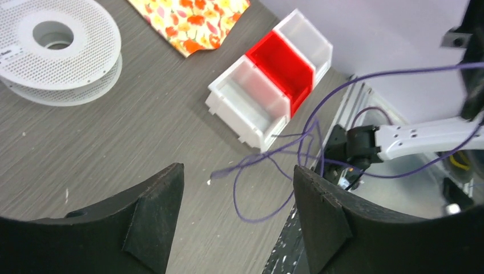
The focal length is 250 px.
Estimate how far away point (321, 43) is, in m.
0.660
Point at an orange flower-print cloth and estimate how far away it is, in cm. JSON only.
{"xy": [194, 23], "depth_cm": 56.3}
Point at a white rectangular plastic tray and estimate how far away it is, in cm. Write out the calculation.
Pixel: (246, 100)
Endpoints: (219, 76), (279, 133)
Apparent size = sqrt((279 - 219)^2 + (133 - 76)^2) = 83 px
True size ≈ 18.5 cm
Distance = focal length * true size / apparent size = 250 * 18.5 / 83 = 55.7 cm
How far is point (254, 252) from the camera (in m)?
0.496
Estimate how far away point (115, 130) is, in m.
0.457
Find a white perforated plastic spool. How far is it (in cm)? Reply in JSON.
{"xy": [45, 68], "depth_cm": 38.0}
